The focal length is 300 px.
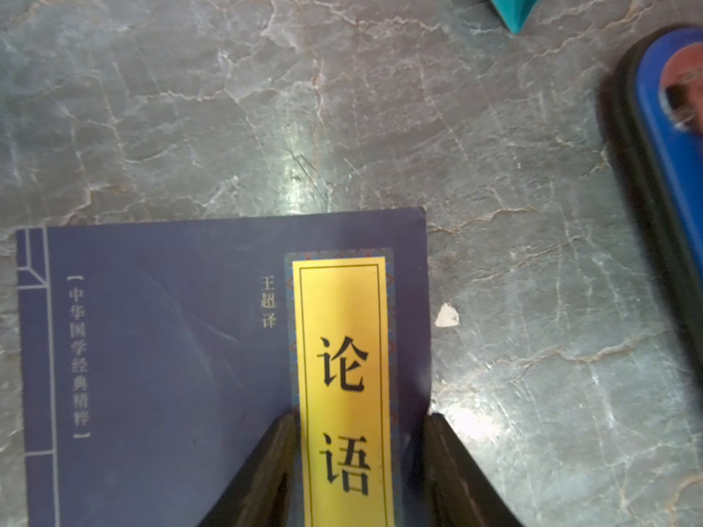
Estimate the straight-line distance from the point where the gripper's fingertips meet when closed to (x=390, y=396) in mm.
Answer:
14

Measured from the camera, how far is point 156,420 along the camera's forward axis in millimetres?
105

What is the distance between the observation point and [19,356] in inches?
4.13

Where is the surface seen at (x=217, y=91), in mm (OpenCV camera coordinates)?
(-47, -57, 105)

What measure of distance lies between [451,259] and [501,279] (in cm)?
2.0

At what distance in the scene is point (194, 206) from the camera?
105 millimetres

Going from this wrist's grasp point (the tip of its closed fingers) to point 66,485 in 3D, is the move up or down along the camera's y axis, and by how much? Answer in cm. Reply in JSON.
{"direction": "down", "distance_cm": 2.2}

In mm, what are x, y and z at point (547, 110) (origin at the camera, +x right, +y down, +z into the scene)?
(72, -53, 106)

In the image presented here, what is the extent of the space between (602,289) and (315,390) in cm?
11.0

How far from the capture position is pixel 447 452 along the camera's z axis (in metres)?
0.074

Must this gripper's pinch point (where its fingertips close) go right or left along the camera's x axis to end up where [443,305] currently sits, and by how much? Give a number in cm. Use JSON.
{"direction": "right", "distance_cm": 3.1}

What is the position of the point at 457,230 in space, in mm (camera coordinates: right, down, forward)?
(38, -11, 106)

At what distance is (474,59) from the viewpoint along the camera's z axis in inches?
4.15

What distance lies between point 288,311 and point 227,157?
0.055 m

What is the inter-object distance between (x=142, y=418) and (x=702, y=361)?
0.200m

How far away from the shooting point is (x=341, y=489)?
0.099 m

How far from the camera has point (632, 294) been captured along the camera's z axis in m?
0.108

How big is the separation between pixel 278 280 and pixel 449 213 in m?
0.064

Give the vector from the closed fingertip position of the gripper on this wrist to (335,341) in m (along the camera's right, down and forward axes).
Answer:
(-0.008, -0.026, 0.003)

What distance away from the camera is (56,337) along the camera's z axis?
0.344ft

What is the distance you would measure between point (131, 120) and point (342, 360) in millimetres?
107

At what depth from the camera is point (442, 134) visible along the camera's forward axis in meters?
0.106
